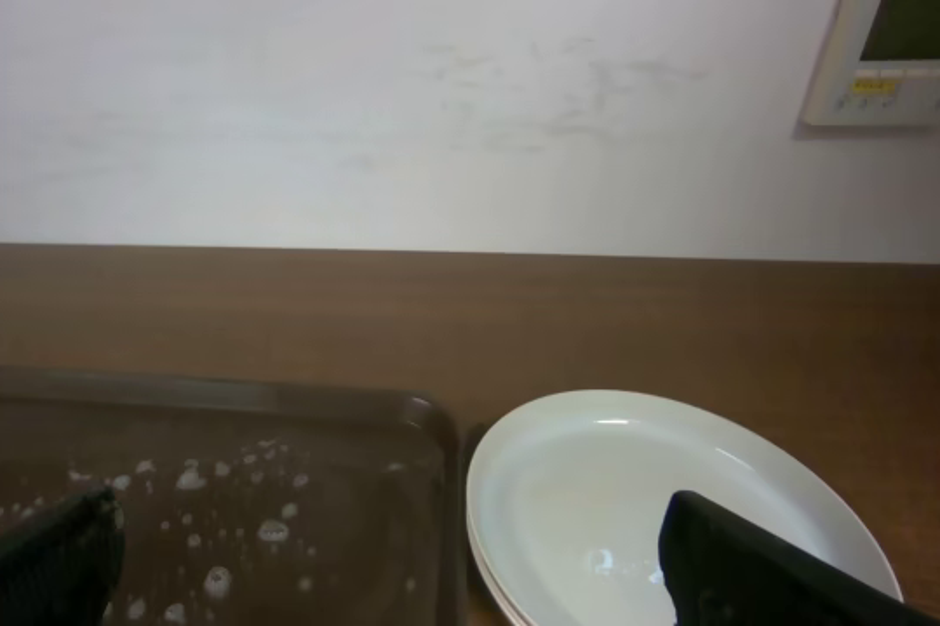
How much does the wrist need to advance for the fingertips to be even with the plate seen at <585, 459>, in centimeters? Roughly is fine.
It's 19 cm.
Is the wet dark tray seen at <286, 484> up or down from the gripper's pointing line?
In the end effector's frame, the vertical direction toward the wet dark tray seen at <286, 484> is down.
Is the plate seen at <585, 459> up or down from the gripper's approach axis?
In the gripper's frame, pointing straight at the plate seen at <585, 459> requires the gripper to move down.
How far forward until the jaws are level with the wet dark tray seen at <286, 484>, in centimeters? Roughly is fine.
18 cm along the approach axis.
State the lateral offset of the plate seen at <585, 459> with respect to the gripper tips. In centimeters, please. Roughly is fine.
Probably 11 cm right.
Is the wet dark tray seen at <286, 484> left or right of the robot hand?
For the wet dark tray seen at <286, 484>, it's left.
